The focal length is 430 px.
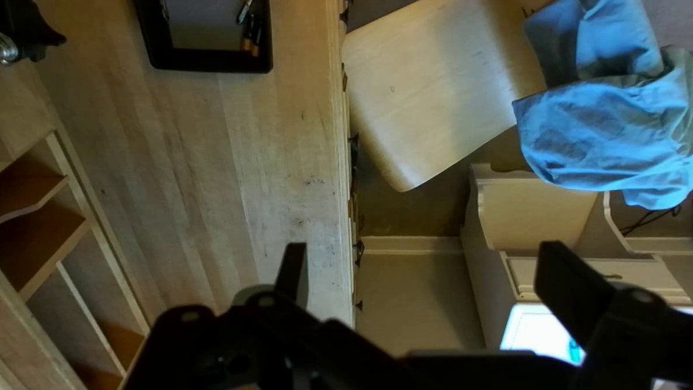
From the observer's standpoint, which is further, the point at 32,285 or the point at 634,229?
the point at 634,229

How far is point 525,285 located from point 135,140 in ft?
3.102

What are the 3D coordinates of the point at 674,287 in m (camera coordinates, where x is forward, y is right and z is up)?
(1.058, 0.808, -0.229)

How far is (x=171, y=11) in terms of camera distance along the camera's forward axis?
61.7 centimetres

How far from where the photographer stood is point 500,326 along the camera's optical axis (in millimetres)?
1167

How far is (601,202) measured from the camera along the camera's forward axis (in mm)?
1464

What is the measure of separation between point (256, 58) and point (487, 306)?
1035 mm

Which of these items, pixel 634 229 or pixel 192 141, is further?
pixel 634 229

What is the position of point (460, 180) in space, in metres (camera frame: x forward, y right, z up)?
(1.597, 0.423, 0.055)

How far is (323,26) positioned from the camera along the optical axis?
1.989 feet

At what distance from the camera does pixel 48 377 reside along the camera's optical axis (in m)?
0.550

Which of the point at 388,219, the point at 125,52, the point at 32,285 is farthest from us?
the point at 388,219

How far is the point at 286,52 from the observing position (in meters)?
0.627

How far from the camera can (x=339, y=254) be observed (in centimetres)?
85.0

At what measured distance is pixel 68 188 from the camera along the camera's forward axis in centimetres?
61.4

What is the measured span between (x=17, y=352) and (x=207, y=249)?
377 mm

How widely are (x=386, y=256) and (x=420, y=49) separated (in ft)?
3.093

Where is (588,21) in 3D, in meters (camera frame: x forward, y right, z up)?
(0.617, 0.345, 0.247)

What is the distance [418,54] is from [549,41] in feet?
0.890

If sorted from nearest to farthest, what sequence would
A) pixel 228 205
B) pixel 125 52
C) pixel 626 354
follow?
pixel 626 354 → pixel 125 52 → pixel 228 205

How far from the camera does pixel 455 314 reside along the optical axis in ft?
4.779

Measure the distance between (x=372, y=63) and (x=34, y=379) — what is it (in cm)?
80.6

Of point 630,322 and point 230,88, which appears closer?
point 630,322
